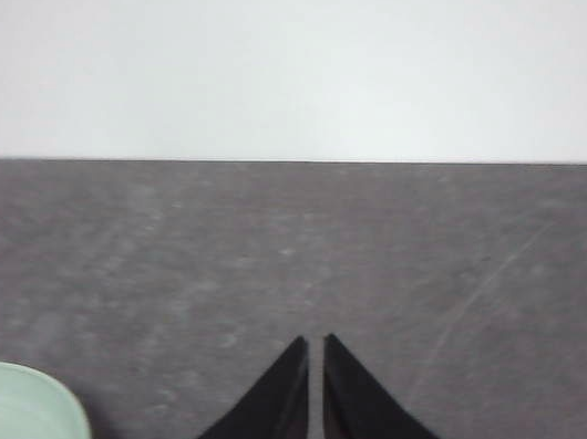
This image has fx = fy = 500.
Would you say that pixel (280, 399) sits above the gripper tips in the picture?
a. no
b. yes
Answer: a
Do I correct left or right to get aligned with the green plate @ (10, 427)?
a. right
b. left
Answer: b
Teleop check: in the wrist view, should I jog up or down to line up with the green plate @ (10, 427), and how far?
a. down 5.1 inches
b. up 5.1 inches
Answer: a
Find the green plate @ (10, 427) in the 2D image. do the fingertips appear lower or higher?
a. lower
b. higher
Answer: b
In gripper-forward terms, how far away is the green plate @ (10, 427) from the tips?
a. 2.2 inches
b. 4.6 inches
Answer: b
